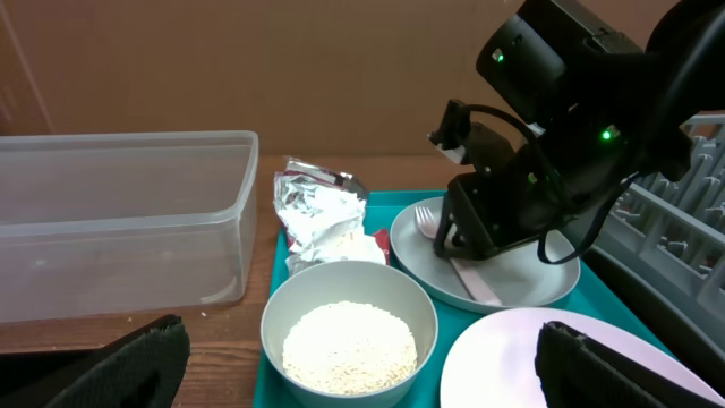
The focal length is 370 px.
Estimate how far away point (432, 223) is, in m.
0.43
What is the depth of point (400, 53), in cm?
55.0
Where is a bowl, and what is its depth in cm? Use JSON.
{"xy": [354, 281], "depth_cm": 30.3}
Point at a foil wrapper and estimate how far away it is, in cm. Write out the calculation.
Pixel: (321, 196)
Edges: (283, 222), (366, 203)
Size in pixels = √((366 - 283)² + (222 - 203)²) = 85 px
Physical size ≈ 8.7 cm
Distance from the camera = focal length · physical size / size in pixels = 370 · 8.7 / 85 = 37.9 cm
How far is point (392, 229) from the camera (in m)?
0.40
